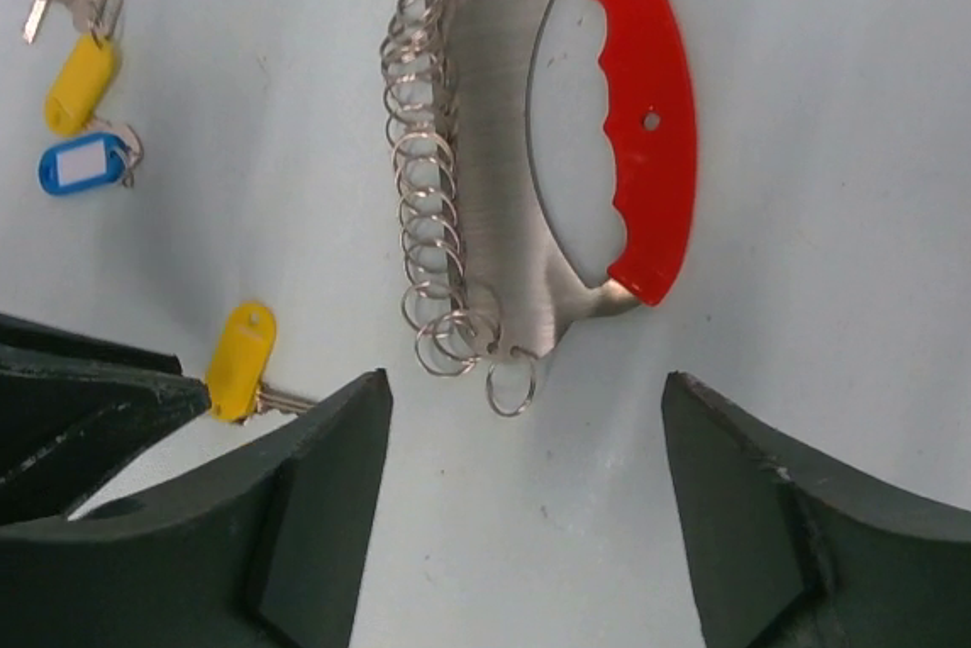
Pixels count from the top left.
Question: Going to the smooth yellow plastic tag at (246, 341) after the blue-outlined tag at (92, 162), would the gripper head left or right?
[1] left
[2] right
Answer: 2

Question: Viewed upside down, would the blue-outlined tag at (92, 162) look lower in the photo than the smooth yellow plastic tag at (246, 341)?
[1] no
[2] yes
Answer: 2

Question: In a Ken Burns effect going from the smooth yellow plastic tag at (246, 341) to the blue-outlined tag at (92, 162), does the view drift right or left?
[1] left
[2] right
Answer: 1

